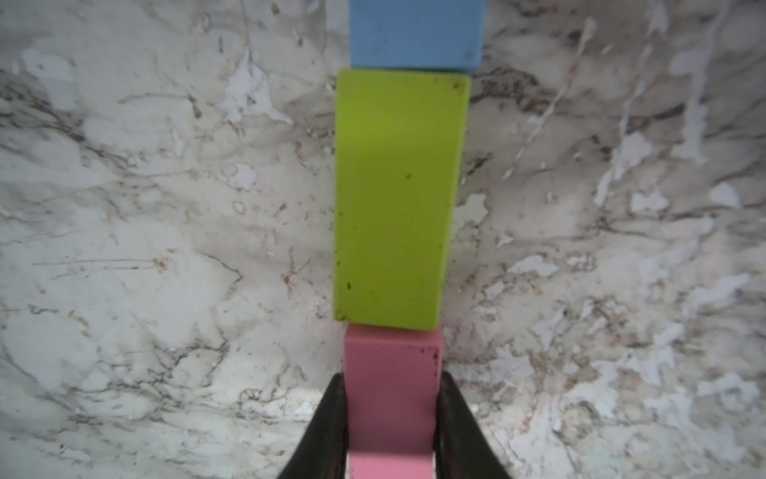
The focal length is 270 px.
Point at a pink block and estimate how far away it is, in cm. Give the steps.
Location: (392, 368)
Opposite edges: (345, 387), (436, 394)
Apparent size = √((436 - 345)² + (394 - 387)²) = 91 px
Physical size ≈ 2.7 cm
Distance from the camera = focal length · physical size / apparent size = 270 · 2.7 / 91 = 8.0 cm
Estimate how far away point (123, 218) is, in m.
0.09
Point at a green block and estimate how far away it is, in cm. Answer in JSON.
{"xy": [400, 120], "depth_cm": 6.1}
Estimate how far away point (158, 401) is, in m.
0.11
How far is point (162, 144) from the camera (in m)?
0.08
